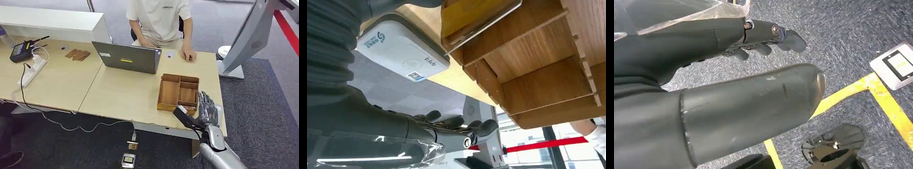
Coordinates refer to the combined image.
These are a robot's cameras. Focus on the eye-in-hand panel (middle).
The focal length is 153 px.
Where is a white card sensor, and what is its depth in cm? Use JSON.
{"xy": [402, 53], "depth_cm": 22.3}
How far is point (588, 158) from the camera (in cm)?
333.8
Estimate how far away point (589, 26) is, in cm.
15.5
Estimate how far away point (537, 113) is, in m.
0.213
